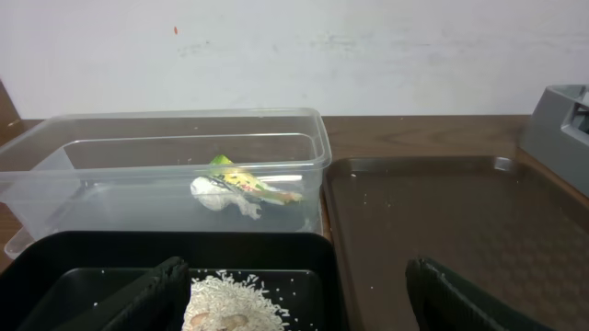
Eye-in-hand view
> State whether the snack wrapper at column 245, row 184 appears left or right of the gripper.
left
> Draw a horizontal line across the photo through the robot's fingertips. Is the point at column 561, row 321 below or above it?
below
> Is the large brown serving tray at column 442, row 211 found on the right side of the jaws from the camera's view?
yes
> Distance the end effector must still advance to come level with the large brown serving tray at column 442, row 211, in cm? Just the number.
22.7
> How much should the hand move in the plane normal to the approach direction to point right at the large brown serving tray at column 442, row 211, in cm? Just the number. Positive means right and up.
(17.5, -13.5)
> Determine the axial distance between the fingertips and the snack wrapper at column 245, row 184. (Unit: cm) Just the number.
17.1
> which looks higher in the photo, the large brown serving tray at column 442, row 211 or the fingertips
the large brown serving tray at column 442, row 211
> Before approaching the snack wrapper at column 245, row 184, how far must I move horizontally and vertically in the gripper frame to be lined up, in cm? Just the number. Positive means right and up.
(-4.7, -6.5)
